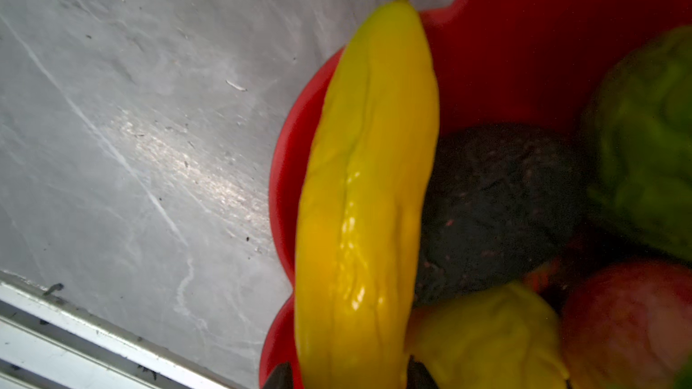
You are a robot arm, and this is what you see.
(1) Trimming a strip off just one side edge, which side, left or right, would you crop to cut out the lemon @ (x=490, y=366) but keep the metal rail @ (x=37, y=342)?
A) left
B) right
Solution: B
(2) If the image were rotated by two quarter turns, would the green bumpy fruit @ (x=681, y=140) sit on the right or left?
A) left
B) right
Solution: A
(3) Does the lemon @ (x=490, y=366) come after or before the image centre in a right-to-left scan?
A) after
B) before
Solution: B
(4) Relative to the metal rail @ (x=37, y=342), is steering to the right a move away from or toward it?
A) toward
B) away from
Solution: B
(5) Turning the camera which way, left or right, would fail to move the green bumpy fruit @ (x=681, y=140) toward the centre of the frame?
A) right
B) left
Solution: B
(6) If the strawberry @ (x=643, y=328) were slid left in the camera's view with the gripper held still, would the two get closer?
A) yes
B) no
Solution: A
